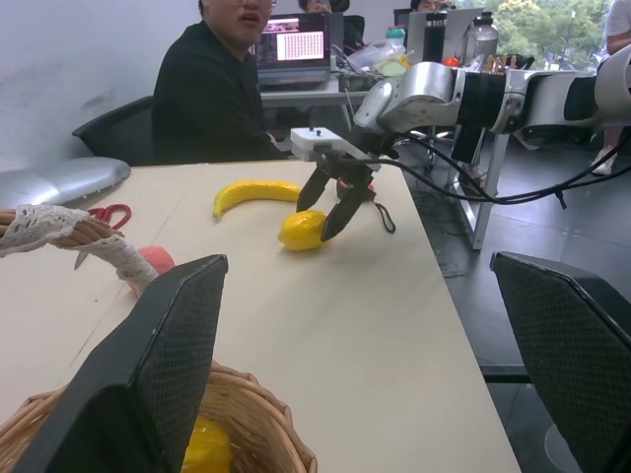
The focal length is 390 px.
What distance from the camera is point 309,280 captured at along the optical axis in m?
0.465

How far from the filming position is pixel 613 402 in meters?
0.062

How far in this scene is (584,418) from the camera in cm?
6.9

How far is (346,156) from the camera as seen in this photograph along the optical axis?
0.435m

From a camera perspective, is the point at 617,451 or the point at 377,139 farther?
the point at 377,139

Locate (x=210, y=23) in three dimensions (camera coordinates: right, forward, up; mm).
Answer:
(-242, 949, 530)

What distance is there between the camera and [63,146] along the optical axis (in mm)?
1001

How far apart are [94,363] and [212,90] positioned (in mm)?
980

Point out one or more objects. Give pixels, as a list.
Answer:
- person [212, 98]

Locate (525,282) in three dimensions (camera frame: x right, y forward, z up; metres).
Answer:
(0.048, 0.087, -0.010)

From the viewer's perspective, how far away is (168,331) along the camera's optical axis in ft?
0.219

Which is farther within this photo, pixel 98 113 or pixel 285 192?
pixel 98 113

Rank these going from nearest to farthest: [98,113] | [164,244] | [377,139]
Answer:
[377,139]
[164,244]
[98,113]

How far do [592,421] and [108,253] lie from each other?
17.4 cm

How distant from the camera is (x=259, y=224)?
1.933 feet

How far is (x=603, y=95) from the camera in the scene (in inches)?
12.68

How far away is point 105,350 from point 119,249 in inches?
4.86

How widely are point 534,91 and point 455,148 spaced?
0.097 meters
